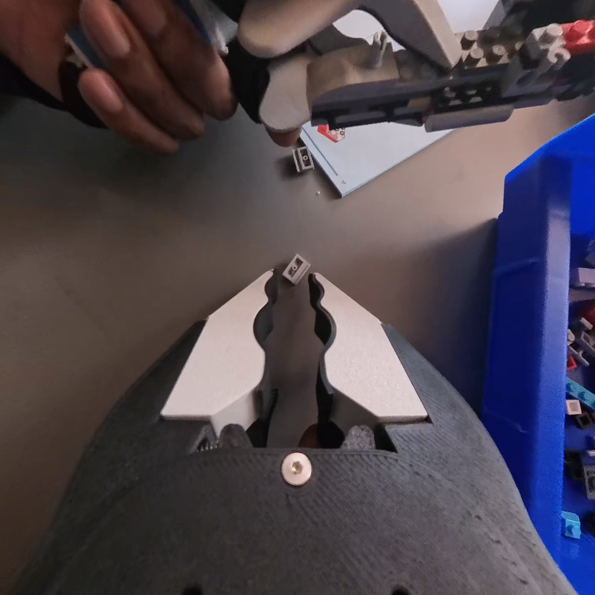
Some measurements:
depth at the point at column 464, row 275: 16.7 centimeters.
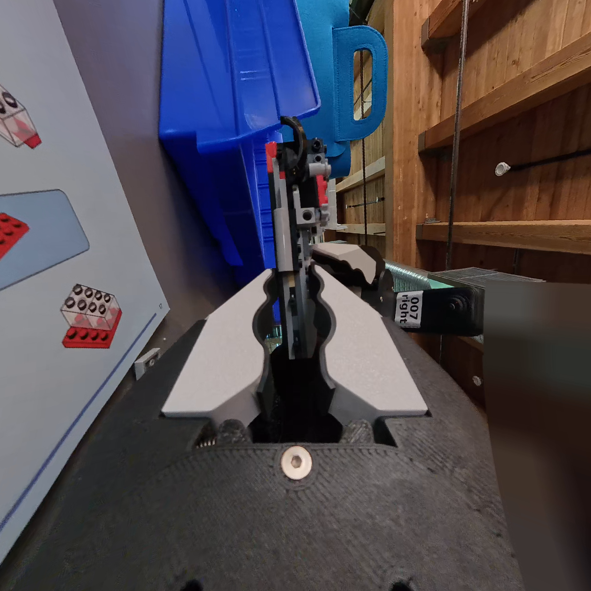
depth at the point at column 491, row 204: 284.7 centimeters.
